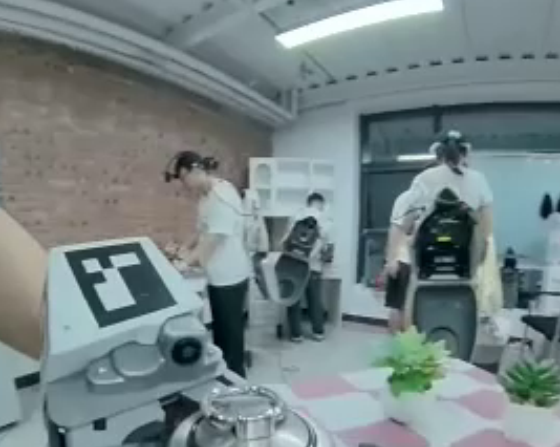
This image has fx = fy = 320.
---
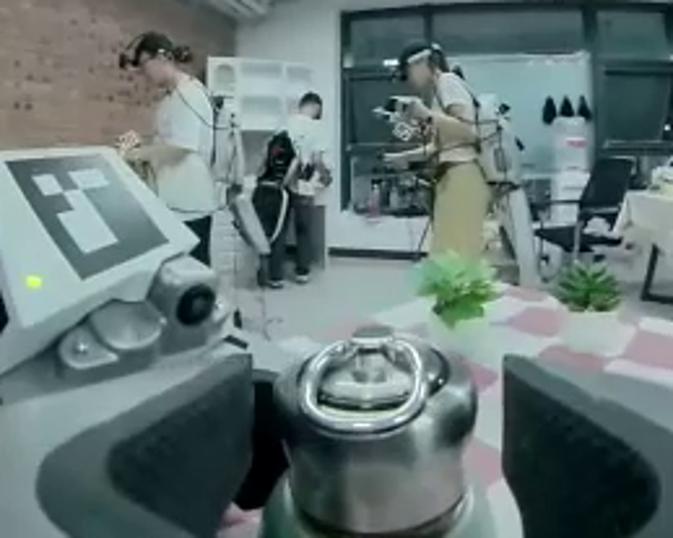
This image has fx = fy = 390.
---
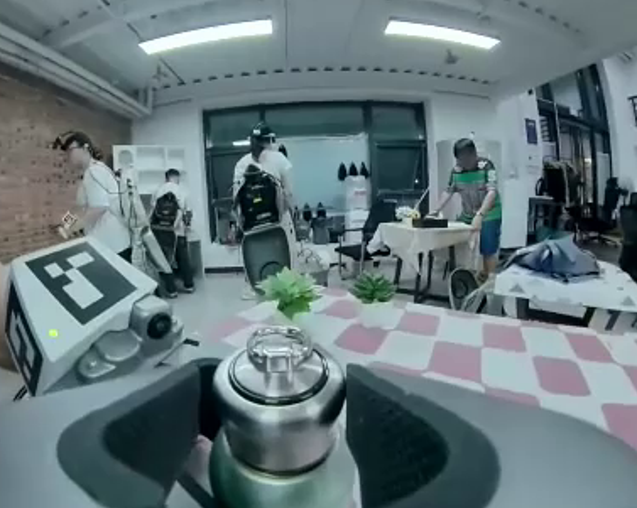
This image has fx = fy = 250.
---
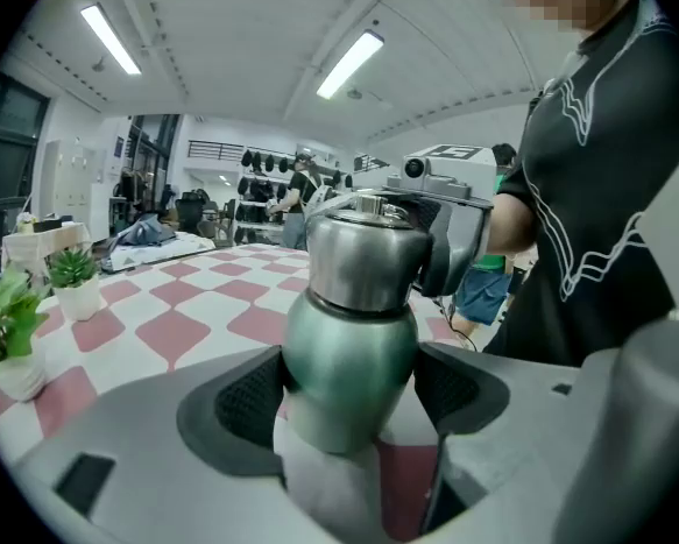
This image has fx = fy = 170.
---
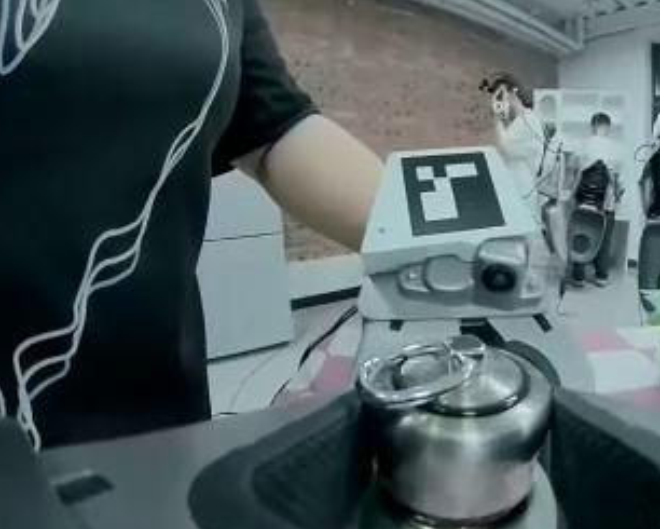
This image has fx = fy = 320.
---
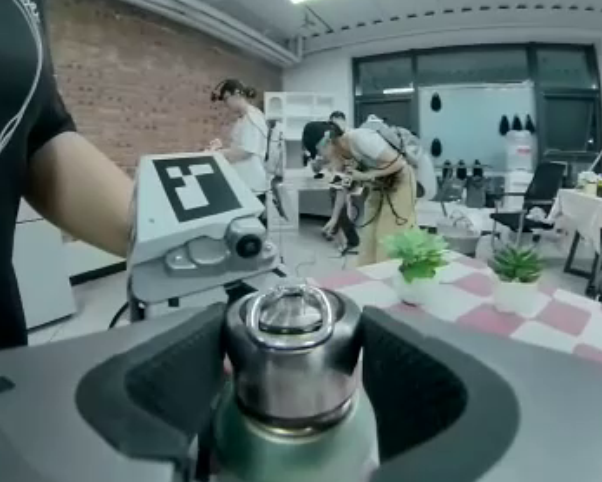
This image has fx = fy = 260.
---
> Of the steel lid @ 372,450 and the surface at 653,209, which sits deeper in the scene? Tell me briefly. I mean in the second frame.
The surface at 653,209.
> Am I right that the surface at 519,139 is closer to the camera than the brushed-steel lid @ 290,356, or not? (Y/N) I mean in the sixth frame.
N
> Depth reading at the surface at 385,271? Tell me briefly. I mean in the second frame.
Approximately 343 cm.
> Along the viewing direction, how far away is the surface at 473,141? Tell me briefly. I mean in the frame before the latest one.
Maybe 276 cm.
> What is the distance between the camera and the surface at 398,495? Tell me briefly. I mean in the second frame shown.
9 cm.
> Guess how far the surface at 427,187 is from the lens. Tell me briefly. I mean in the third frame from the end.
Roughly 13 cm from the viewpoint.
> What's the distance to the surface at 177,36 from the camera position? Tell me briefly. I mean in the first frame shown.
About 263 cm from the camera.
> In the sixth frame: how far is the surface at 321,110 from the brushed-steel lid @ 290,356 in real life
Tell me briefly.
About 378 cm, straight-line.
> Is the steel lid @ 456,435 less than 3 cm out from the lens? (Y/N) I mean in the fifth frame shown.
N
